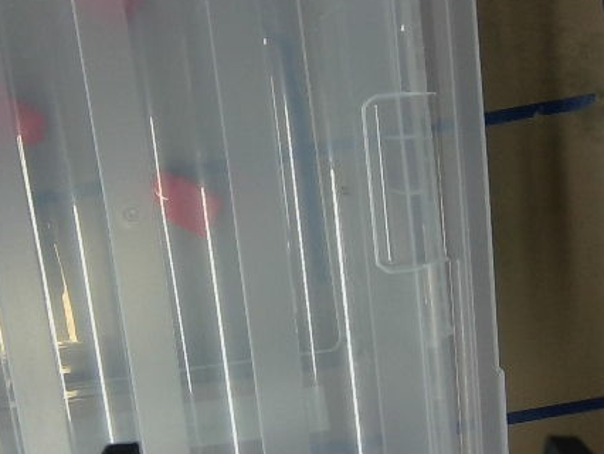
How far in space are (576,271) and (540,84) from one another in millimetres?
147

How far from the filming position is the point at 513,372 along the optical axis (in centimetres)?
52.4

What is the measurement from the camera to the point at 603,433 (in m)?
0.536

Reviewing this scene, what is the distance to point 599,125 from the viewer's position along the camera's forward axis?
49.2cm

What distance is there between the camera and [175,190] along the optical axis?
41.3cm

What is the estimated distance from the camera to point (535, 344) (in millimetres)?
521

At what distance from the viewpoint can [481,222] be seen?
0.305 m

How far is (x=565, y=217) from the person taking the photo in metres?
0.504

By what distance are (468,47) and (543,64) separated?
22.2cm

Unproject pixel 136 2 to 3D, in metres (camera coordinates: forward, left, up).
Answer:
(0.400, 0.102, 0.139)

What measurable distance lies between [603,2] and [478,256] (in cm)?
28.1

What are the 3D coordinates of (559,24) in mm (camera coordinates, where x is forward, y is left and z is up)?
(478, -188, 148)

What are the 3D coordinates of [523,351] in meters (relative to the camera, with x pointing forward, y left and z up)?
(0.521, -0.175, -0.098)

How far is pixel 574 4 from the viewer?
47.6cm

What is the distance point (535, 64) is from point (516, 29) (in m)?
0.029

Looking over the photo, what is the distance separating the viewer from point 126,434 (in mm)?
401
